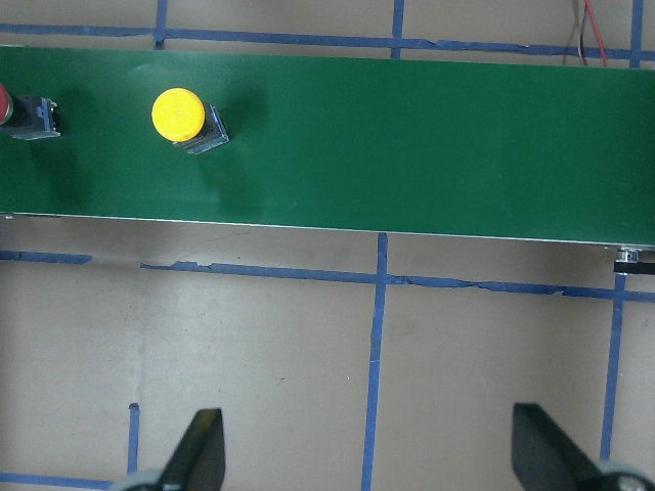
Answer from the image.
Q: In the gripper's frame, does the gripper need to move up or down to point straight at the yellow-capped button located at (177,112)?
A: Up.
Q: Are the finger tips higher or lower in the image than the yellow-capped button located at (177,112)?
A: Lower.
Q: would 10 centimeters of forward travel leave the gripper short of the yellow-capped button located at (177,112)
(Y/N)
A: Y.
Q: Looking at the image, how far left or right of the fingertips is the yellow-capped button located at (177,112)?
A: 12.5 centimeters left.
